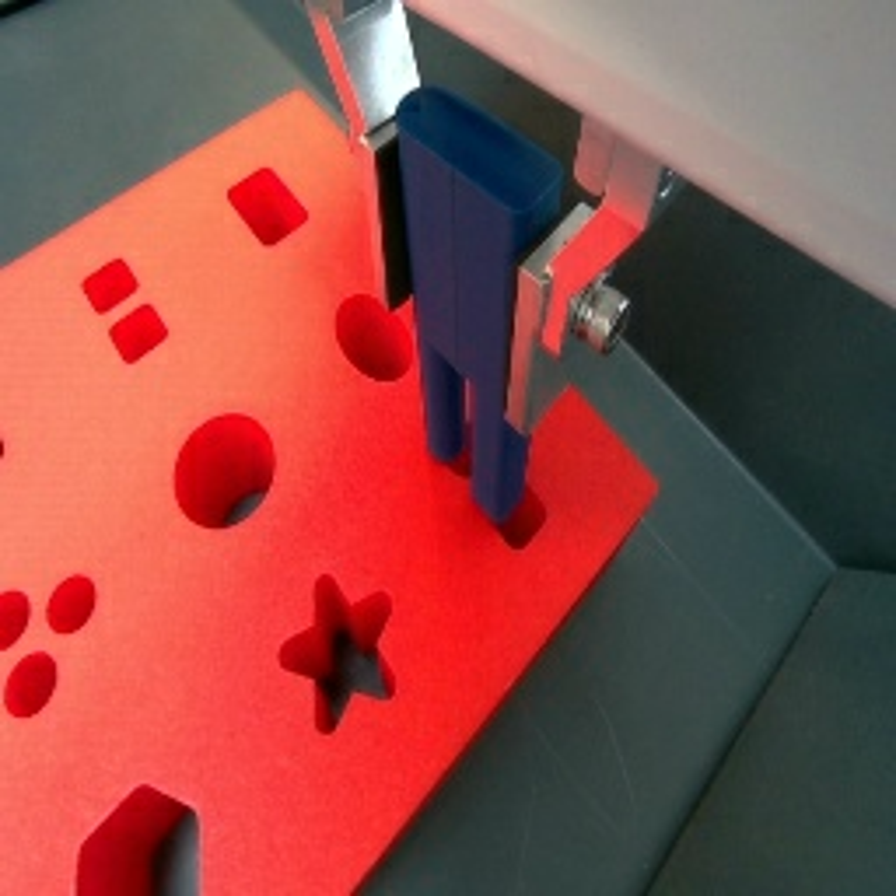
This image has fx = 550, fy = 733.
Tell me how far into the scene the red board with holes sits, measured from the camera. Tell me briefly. Around 7.0 inches.
